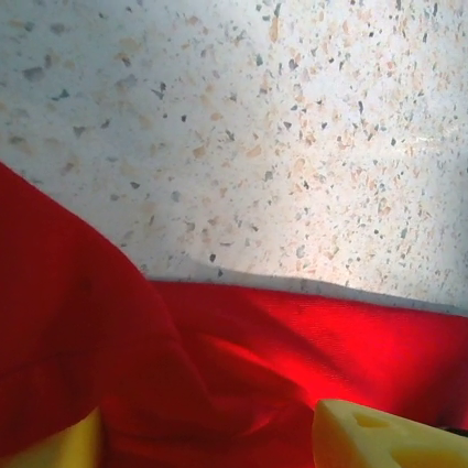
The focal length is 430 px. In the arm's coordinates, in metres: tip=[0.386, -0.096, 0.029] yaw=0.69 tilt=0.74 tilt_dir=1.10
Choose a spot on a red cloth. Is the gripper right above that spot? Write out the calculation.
Red cloth: at (1, 322)
Spot straight below the gripper: (185, 408)
Offset right in the picture: about -0.036 m
Offset up in the picture: about 0.029 m
Picture right, in the arm's axes = (cos(yaw), sin(yaw)) = (cos(0.69), sin(0.69)) = (0.771, 0.637)
Picture up, in the arm's axes = (-sin(yaw), cos(yaw)) = (-0.637, 0.771)
Move = offset right * picture right + offset up * picture up = -0.036 * (0.771, 0.637) + 0.029 * (-0.637, 0.771) = (-0.046, -0.001) m
New position = tip + move = (0.386, -0.096) + (-0.046, -0.001) = (0.340, -0.097) m
Distance to move = sqrt((-0.046)^2 + (-0.001)^2) = 0.046 m
Lined up (within 0.02 m)? 0.046 >= 0.02, so no
